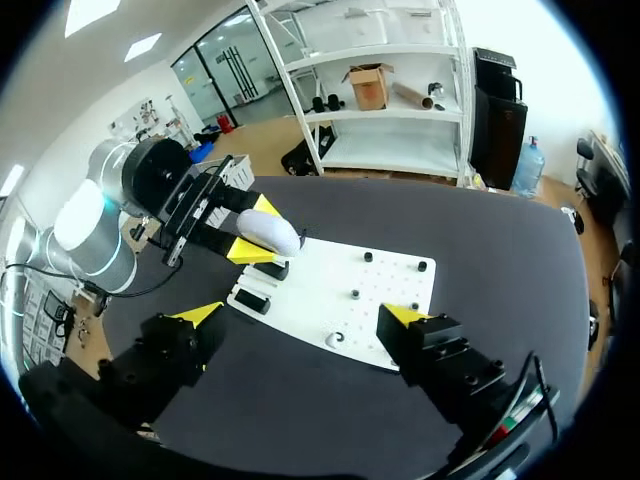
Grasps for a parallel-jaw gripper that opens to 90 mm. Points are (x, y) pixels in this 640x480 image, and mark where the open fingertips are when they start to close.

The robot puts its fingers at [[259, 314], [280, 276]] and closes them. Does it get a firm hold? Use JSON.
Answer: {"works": false, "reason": "blocked"}

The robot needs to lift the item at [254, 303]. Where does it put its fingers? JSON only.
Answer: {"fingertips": [[250, 317], [262, 293]]}

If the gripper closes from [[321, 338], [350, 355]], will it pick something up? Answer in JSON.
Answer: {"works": true}

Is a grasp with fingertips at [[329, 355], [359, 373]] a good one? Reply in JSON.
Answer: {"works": false, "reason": "finger_hits_object"}

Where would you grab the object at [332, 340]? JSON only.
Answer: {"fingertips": [[318, 338], [355, 349]]}

